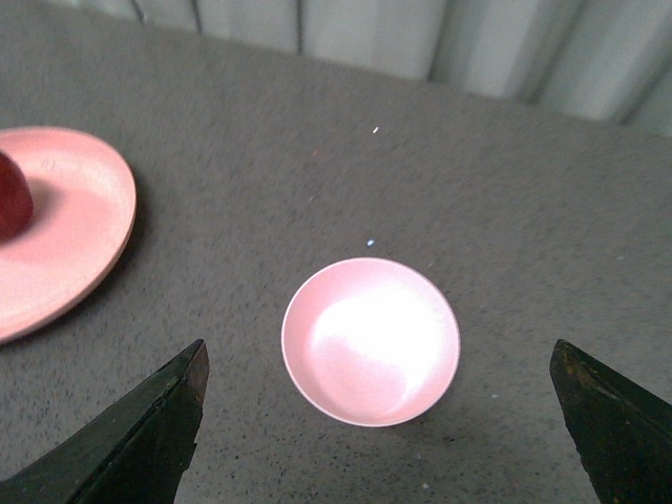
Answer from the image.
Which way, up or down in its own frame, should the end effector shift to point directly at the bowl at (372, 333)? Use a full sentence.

In the gripper's own frame, the vertical direction toward the bowl at (372, 333) is down.

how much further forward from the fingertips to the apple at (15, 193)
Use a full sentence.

The approach depth from the fingertips to the apple at (15, 193) is about 24.9 centimetres.

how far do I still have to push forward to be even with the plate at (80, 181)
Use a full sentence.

In the gripper's forward direction, the gap from the tips to the plate at (80, 181) measures 31.2 centimetres.

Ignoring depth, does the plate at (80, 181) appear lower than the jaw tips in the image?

Nope.

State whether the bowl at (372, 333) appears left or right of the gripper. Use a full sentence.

Measured against the claw, the bowl at (372, 333) lies right.

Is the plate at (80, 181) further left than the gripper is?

yep

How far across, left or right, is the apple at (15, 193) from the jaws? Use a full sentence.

Laterally, the apple at (15, 193) lies away from the gripper tips by 27.7 centimetres to the left.

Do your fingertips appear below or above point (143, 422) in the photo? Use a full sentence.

In the photo, the fingertips are above point (143, 422).

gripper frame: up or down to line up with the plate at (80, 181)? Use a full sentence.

In the gripper's own frame, pointing straight at the plate at (80, 181) requires the gripper to move down.

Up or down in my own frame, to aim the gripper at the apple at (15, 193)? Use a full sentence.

For pointing at the apple at (15, 193), the required vertical shift in gripper coordinates is down.

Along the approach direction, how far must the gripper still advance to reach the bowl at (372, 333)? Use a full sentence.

The gripper's remaining advance to be level with the bowl at (372, 333) is 18.0 centimetres.

